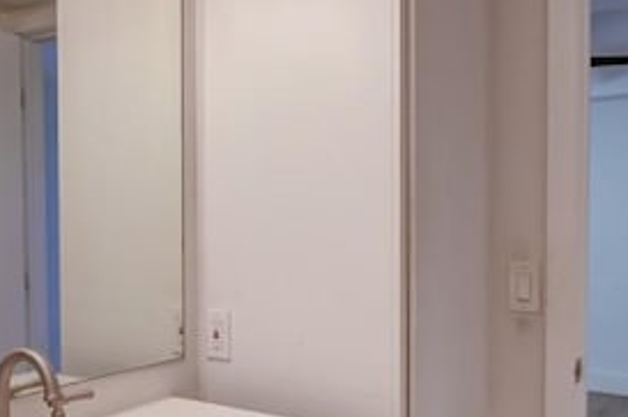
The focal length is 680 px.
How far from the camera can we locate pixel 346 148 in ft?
4.85

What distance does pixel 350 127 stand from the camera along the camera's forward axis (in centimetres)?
148

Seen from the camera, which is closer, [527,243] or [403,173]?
[403,173]

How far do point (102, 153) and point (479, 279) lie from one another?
39.7 inches

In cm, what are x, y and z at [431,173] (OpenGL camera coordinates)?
(25, 7, -153)

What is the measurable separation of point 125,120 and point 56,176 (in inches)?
8.6

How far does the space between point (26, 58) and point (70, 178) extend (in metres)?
0.27

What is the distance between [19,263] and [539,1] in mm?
1441

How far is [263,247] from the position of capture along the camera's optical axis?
5.24 ft

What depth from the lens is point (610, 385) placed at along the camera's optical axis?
5210mm

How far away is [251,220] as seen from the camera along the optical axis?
1.61 meters

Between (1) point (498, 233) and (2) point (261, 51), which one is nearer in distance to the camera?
(2) point (261, 51)

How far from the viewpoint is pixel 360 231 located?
1463 mm

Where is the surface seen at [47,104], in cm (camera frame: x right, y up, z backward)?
(-58, 22, -146)

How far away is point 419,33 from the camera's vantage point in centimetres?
147

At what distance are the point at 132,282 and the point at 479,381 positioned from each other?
93cm

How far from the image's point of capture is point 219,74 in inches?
65.7

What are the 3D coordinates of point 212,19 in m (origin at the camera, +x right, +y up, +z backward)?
(-0.25, 0.46, -1.68)

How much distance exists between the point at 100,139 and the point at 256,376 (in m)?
0.67

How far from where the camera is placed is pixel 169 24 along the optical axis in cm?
167

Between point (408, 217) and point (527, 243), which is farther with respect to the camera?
point (527, 243)
